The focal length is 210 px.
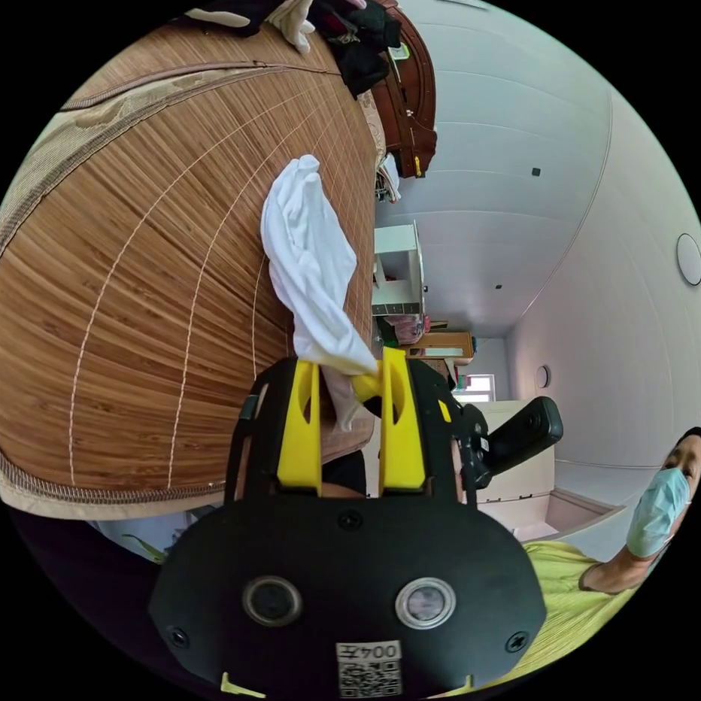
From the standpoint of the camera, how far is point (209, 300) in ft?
0.43

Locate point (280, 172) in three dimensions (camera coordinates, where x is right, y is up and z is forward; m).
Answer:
(-0.097, 0.249, 0.228)

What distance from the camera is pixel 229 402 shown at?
0.13m

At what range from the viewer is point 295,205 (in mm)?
250

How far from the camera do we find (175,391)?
93mm

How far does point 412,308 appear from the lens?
2.55 m

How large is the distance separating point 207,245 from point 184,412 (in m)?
0.12

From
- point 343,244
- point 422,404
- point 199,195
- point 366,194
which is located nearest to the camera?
point 422,404

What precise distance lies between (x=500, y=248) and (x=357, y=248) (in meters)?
2.66

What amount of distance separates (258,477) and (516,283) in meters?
3.83

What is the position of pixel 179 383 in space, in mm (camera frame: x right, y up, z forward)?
(-97, -18, 96)

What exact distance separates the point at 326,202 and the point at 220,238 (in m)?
0.25

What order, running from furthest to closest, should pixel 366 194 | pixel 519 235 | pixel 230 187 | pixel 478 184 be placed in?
pixel 519 235
pixel 478 184
pixel 366 194
pixel 230 187

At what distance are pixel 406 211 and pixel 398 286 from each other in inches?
36.38

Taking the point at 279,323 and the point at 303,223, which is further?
the point at 303,223

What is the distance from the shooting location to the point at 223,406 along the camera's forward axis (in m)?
0.13

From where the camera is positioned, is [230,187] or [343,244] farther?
[343,244]

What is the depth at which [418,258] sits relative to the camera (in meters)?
1.69

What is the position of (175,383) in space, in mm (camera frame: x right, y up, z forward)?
(-98, -18, 94)

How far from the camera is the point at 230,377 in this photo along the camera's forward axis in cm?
13.7

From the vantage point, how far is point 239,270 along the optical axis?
0.543 ft

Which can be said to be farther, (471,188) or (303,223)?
(471,188)

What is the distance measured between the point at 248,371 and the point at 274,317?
0.07 meters
